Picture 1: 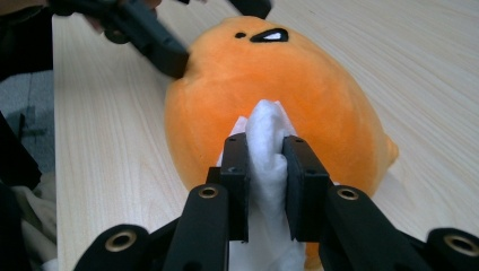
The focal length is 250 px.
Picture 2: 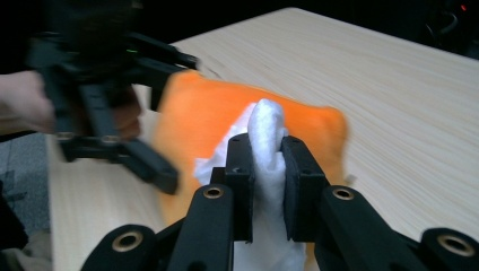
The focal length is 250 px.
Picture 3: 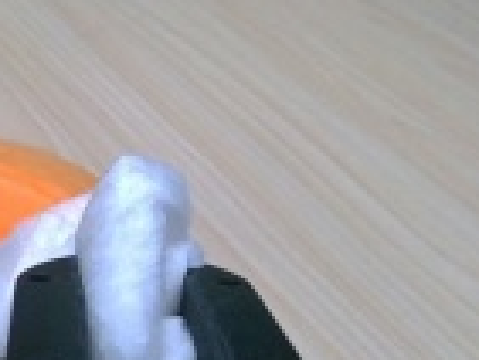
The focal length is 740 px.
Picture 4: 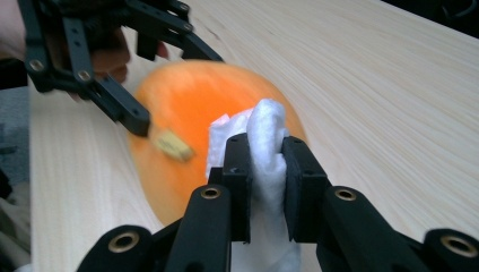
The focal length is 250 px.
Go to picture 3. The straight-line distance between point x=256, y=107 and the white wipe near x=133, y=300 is 28 centimetres.
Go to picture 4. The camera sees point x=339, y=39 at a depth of 38 centimetres.
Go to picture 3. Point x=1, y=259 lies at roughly 11 centimetres from the camera.
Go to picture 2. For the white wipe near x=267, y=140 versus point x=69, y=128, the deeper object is point x=69, y=128.
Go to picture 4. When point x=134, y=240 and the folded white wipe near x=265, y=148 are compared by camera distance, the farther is the folded white wipe near x=265, y=148.
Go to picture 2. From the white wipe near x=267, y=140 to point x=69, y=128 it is 11 centimetres.
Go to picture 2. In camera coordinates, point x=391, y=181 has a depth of 23 centimetres.
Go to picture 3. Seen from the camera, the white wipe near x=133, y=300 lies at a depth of 9 centimetres.
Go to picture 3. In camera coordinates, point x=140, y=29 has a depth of 39 centimetres.
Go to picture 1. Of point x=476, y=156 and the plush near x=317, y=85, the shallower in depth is the plush near x=317, y=85.
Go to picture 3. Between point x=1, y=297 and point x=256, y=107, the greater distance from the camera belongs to point x=256, y=107.
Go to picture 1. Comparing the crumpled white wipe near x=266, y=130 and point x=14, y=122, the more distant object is point x=14, y=122.
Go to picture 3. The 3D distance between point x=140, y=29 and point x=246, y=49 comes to 5 centimetres.
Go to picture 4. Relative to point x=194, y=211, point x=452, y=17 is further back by 124 centimetres.
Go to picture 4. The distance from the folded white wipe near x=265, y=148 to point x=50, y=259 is 19 centimetres.
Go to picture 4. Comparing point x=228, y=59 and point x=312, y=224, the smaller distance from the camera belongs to point x=312, y=224.
